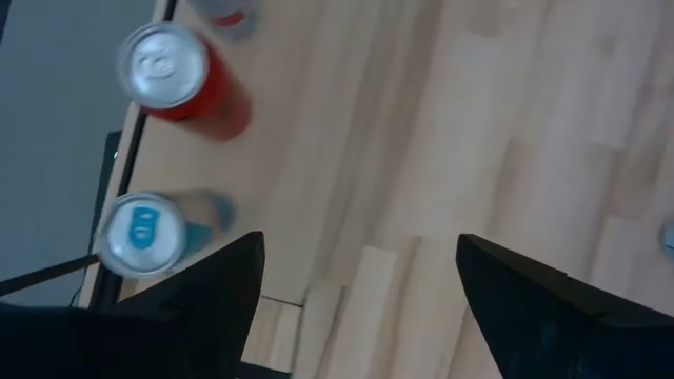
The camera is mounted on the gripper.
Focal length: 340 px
how far away is the red can seen at (175, 74) from the camera in this shot
(Unit: m) -> 0.214
Which is at a greater distance from the camera, the surface at (248, 159) or the surface at (41, 191)? -> surface at (41, 191)
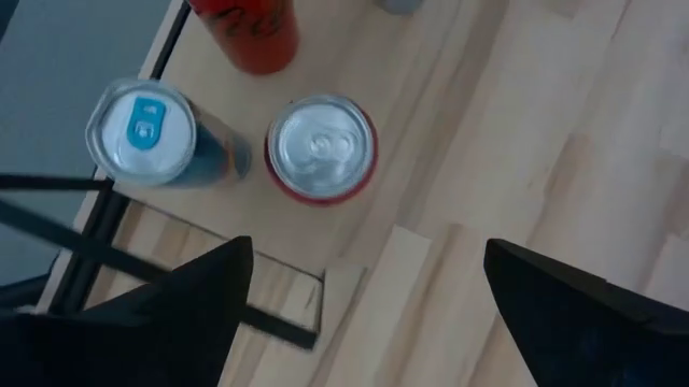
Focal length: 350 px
how far away is the blue-tabbed slim can seen at (145, 132) from the camera in this shot
(Unit: m) -> 0.167
Which is at a greater distance from the camera, the surface at (201, 195) or the red can seen at (321, 147)? -> surface at (201, 195)
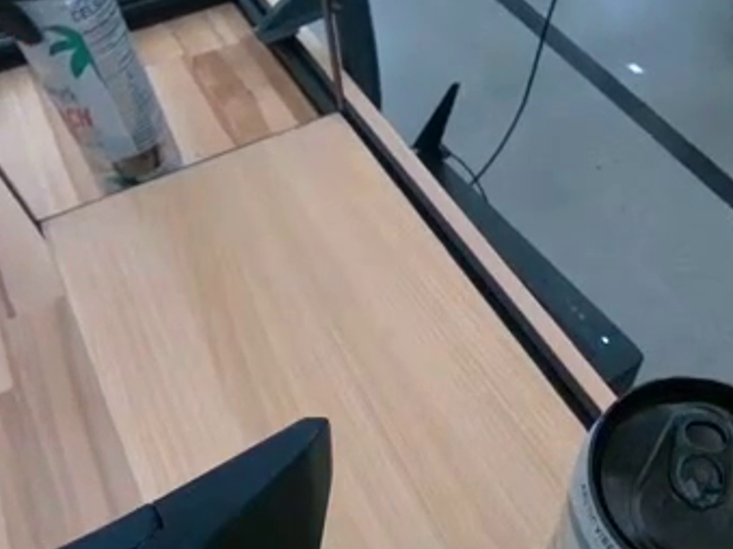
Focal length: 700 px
how far away is the white can seen at (656, 534) from the camera in this shot
(Unit: m) -> 0.145
Which is at a greater distance from the camera, the surface at (297, 537) or the surface at (541, 372)? -> surface at (541, 372)
